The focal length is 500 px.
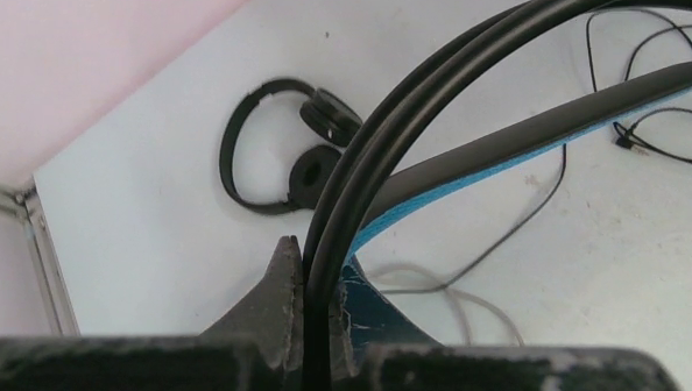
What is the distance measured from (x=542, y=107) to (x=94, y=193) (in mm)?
552

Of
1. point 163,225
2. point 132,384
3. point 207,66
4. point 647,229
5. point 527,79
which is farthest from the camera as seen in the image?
point 207,66

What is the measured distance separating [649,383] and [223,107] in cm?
63.2

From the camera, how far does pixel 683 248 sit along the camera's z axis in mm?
419

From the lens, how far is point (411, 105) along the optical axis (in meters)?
0.105

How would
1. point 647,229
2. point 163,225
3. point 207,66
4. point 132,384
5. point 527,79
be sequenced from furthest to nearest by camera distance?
point 207,66 > point 163,225 > point 527,79 > point 647,229 > point 132,384

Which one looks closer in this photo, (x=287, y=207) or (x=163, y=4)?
(x=287, y=207)

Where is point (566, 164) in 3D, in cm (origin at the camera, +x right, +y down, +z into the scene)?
(20.5, -2.9, 47.1)

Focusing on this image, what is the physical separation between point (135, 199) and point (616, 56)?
562mm

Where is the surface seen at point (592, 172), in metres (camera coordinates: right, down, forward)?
(0.224, -0.021, 0.462)

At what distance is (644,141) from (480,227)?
163mm

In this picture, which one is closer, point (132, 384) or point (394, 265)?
point (132, 384)

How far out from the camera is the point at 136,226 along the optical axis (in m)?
0.605

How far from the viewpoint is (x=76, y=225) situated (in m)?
0.639

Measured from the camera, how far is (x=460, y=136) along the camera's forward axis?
20.19 inches

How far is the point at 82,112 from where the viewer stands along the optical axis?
679mm

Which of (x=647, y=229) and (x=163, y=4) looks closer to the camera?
(x=647, y=229)

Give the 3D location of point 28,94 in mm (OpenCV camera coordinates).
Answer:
(-406, -129, 618)

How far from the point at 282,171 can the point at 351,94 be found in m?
0.118

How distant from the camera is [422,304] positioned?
468 mm

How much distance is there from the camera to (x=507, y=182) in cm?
48.3

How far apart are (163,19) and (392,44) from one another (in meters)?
0.302

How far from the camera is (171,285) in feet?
1.840
